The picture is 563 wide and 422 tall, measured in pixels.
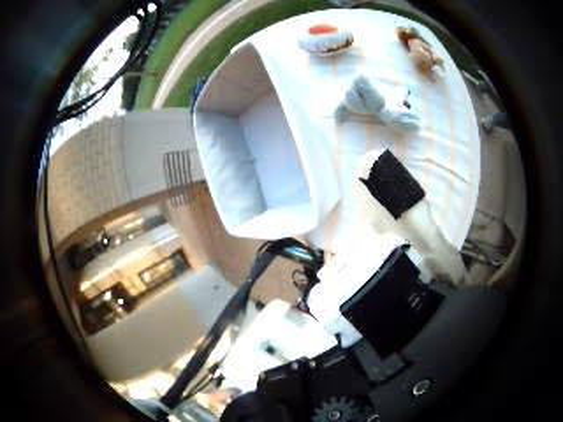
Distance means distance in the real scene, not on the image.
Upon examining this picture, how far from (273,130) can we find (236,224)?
10.28 inches

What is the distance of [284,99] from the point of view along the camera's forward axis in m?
0.138

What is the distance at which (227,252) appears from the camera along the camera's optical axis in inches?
103.13

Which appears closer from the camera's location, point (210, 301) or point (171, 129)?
point (171, 129)

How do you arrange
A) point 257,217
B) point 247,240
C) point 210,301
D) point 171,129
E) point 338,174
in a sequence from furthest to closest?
1. point 210,301
2. point 247,240
3. point 171,129
4. point 257,217
5. point 338,174

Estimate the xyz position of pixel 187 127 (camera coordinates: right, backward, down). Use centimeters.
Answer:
(-94.7, -103.4, -80.8)

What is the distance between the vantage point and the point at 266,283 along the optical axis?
87.18 inches

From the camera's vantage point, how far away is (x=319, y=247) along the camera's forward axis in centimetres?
36.9

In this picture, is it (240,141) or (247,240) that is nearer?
(240,141)

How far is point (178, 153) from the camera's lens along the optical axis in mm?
951

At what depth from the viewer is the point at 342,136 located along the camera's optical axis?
0.249 metres

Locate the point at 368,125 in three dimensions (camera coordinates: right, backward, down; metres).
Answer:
(0.174, -0.210, -0.164)

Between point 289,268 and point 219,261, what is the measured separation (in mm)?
2311

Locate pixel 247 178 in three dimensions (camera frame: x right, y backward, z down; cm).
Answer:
(-9.8, -36.9, -8.3)

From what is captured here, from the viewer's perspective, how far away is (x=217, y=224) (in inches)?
97.32

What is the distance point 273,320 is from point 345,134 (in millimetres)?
416

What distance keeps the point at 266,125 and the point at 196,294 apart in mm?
4464

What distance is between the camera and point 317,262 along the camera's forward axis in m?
0.451

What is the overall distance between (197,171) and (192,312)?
3614 millimetres

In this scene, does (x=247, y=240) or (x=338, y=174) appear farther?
(x=247, y=240)

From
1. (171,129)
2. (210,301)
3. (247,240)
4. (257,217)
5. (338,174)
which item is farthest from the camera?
(210,301)

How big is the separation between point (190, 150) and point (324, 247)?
147.2 cm

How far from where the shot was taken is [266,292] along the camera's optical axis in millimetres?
2344
